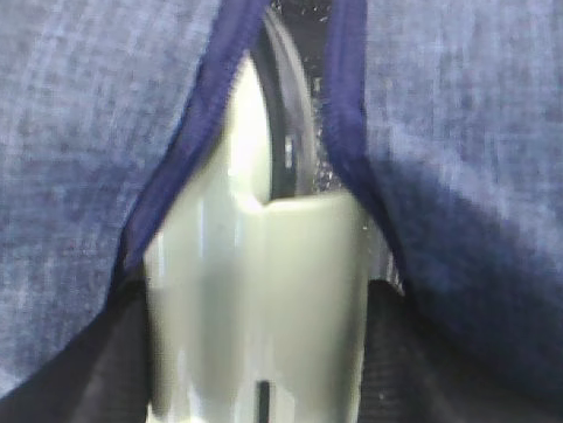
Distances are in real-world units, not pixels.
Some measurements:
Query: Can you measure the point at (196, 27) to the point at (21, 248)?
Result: 48 mm
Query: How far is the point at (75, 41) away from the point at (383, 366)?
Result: 73 mm
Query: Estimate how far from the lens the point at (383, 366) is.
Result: 97 mm
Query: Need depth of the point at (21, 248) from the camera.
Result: 97 mm
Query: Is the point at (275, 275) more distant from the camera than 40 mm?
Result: Yep
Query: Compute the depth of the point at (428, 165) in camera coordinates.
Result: 85 mm
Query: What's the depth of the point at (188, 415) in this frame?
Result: 99 mm
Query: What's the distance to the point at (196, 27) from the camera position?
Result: 86 mm
